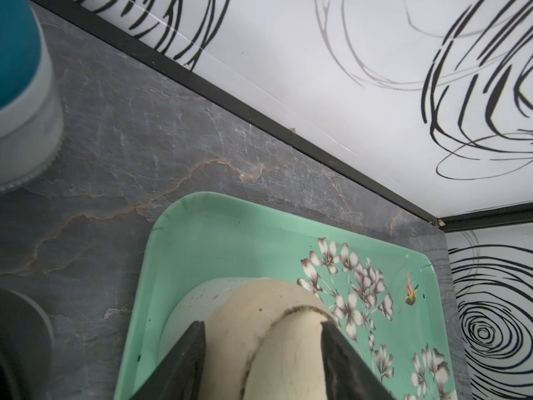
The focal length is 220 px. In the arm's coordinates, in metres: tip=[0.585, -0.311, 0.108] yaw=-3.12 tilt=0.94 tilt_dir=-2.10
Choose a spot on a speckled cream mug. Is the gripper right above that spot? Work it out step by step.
Speckled cream mug: pixel (262, 317)
Where the gripper would land: (261, 332)
Gap right in the image ≈ -0.005 m
Gap up in the image ≈ 0.006 m
Image right, in the arm's axes = (cos(yaw), sin(yaw)) = (cos(-3.12), sin(-3.12)) = (-1.000, -0.022)
Image up, in the arm's axes = (-sin(yaw), cos(yaw)) = (0.022, -1.000)
Move = gap right × image right + gap up × image up = -0.005 × (-1.000, -0.022) + 0.006 × (0.022, -1.000) = (0.005, -0.006) m
Goal = tip + move = (0.585, -0.311) + (0.005, -0.006) = (0.590, -0.317) m
Length of the move = √(0.005² + (-0.006)²) = 0.008 m
Lined up (within 0.02 m)? 0.008 < 0.02, so yes
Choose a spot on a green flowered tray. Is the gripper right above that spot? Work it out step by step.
Green flowered tray: pixel (218, 235)
Where the gripper would land: (261, 332)
Gap right in the image ≈ 0.020 m (measured in the arm's xy plane; from this camera angle, the point appears left of the landing spot)
Gap up in the image ≈ 0.053 m
Image right, in the arm's axes = (cos(yaw), sin(yaw)) = (cos(-3.12), sin(-3.12)) = (-1.000, -0.022)
Image up, in the arm's axes = (-sin(yaw), cos(yaw)) = (0.022, -1.000)
Move = gap right × image right + gap up × image up = 0.020 × (-1.000, -0.022) + 0.053 × (0.022, -1.000) = (-0.019, -0.053) m
Goal = tip + move = (0.585, -0.311) + (-0.019, -0.053) = (0.566, -0.364) m
Length of the move = √((-0.019)² + (-0.053)²) = 0.056 m
Lined up (within 0.02 m)? 0.056 ≥ 0.02, so no
